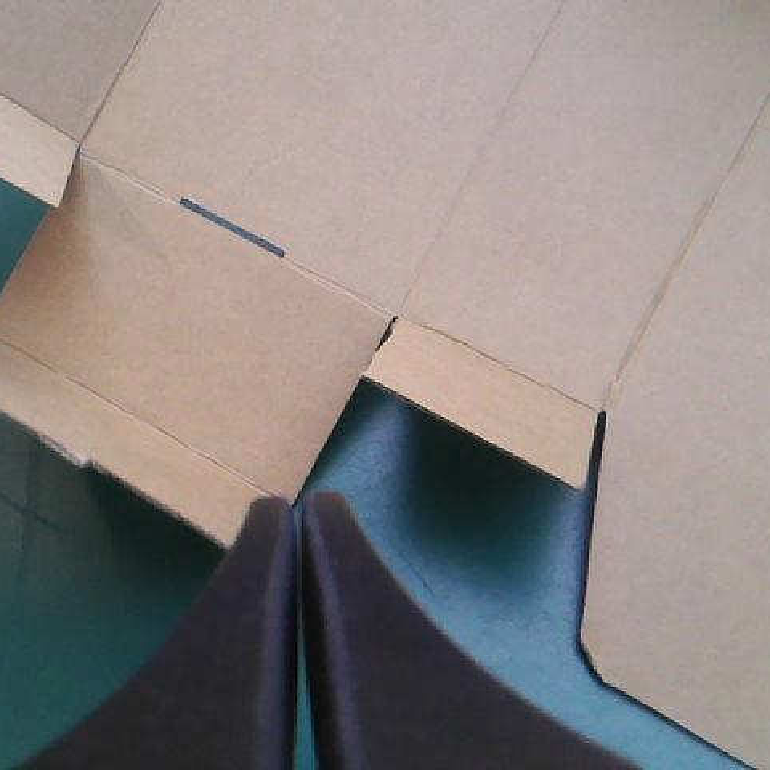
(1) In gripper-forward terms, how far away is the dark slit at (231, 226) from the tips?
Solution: 28.2 cm
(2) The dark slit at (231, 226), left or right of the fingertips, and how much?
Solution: left 2.6 cm
